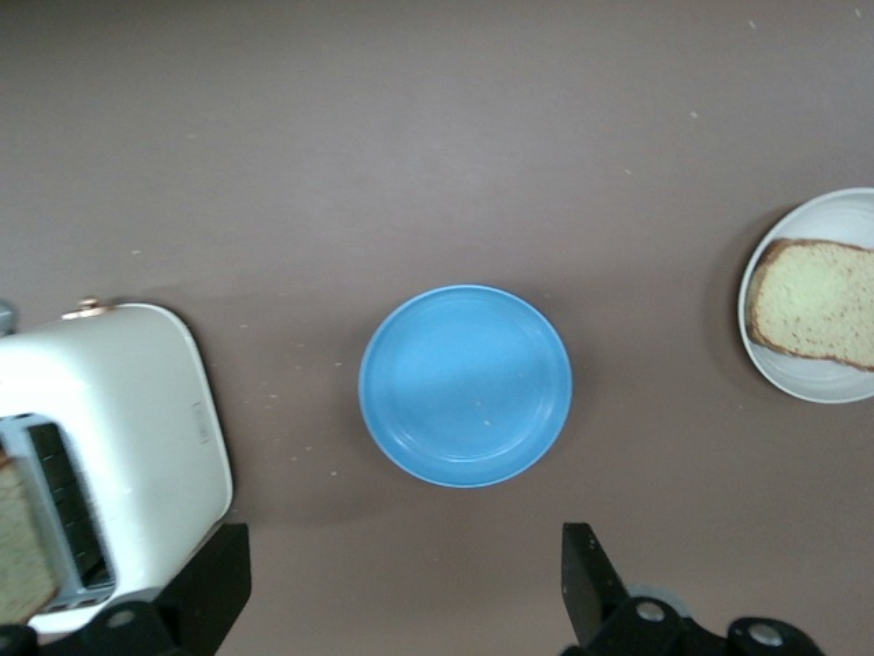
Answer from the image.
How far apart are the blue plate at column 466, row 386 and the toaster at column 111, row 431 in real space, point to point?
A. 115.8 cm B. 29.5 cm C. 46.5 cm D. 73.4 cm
B

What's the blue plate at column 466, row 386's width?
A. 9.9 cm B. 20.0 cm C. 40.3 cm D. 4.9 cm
B

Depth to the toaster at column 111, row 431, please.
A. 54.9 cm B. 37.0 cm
B

